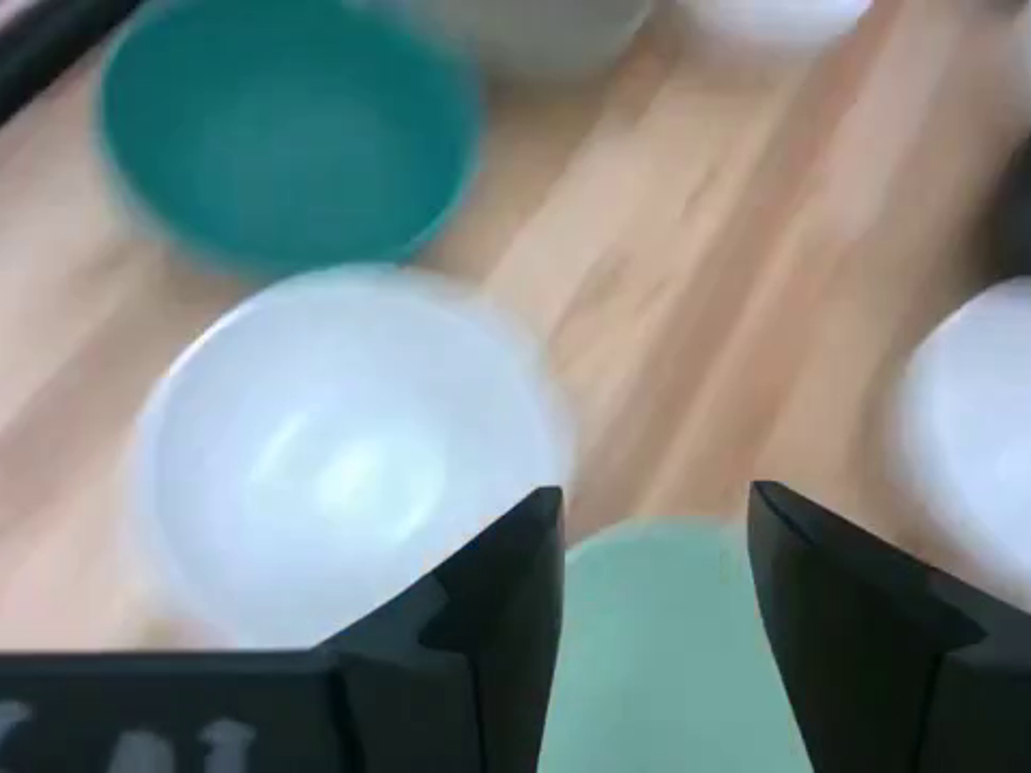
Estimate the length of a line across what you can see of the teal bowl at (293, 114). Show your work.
Physical size ≈ 14.7 cm
Opposite edges: (102, 139), (477, 139)
Apparent size = 477 - 102 = 375 px
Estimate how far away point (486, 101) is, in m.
0.392
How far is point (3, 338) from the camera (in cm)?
30.1
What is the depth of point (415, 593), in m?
0.070
